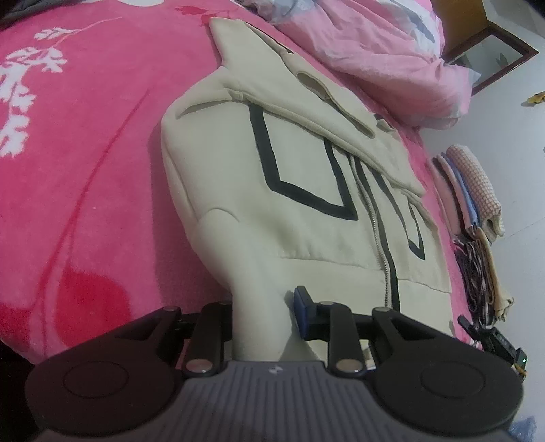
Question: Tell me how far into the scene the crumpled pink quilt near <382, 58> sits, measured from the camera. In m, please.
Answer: 0.472

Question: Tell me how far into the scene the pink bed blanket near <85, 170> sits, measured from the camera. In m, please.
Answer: 0.116

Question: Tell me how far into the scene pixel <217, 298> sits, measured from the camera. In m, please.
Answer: 0.145

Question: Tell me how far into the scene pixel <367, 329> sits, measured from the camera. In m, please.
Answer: 0.092

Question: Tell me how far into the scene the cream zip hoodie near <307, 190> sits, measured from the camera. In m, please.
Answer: 0.224

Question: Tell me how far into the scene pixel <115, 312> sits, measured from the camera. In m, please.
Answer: 0.108

